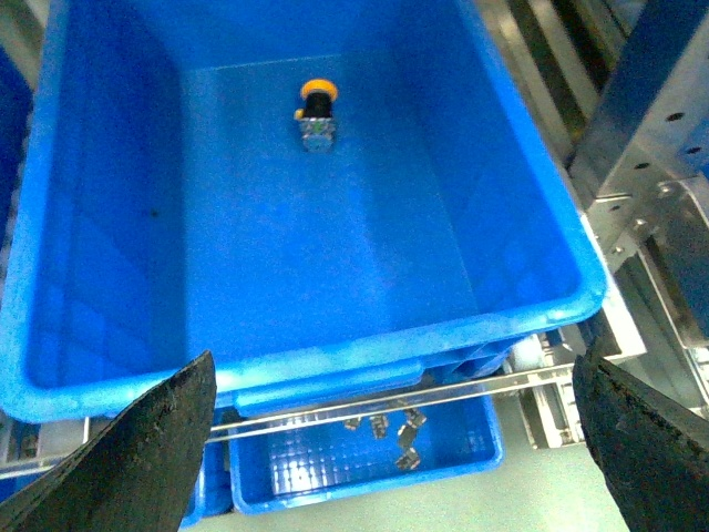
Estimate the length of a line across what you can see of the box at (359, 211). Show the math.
Actual size ≈ 34.4 cm
Endpoints: (18, 211), (576, 211)
Apparent size = 576 - 18 = 558 px
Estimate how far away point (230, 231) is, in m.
0.451
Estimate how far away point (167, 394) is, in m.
0.084
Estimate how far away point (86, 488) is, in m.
0.064
